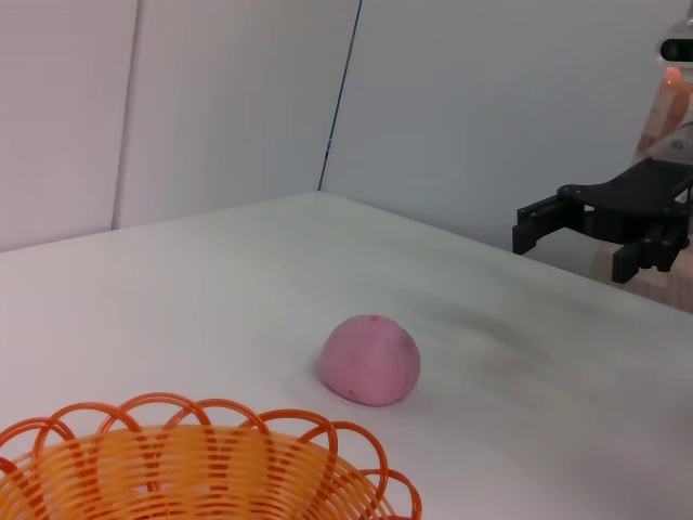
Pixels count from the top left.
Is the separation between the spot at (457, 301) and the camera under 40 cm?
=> no
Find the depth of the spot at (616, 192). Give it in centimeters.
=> 43.9 cm
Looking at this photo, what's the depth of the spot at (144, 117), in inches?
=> 23.2 in
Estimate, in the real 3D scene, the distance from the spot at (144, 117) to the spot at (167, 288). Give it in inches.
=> 6.8 in
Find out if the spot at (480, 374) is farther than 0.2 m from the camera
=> yes
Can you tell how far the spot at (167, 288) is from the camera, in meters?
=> 0.511 m
